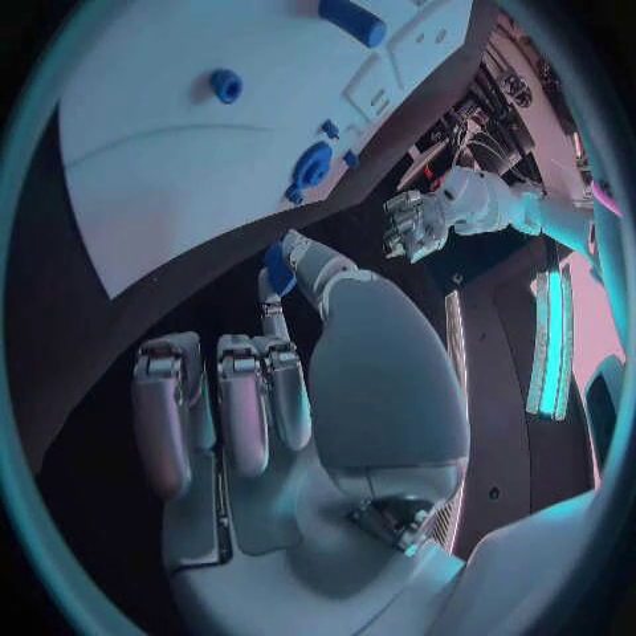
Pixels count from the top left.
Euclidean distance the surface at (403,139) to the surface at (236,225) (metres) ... 0.500
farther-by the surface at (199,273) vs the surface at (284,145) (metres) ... 0.076
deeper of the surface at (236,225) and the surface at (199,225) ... surface at (236,225)
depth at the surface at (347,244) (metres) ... 1.187
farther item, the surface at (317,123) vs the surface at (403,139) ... surface at (403,139)
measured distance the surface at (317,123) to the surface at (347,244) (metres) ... 1.090
